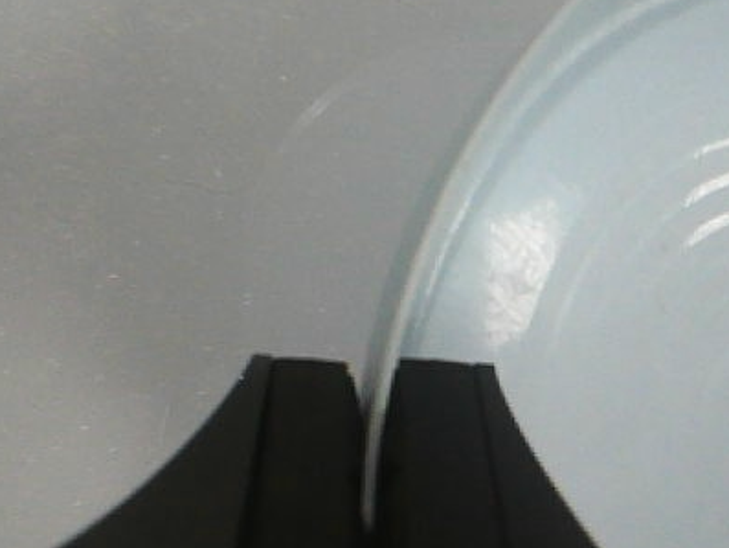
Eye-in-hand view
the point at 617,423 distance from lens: 0.151 m.
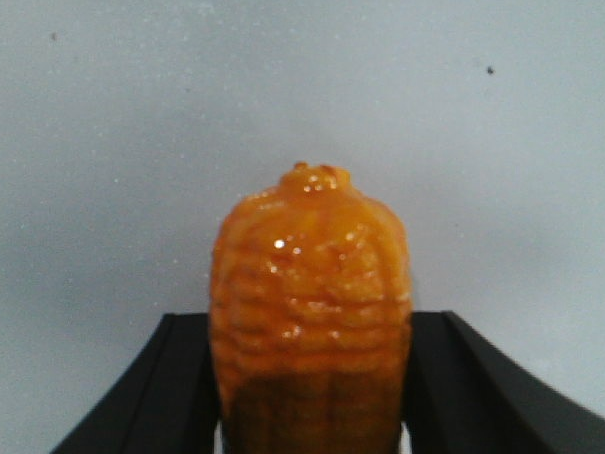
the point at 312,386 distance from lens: 0.089 m.
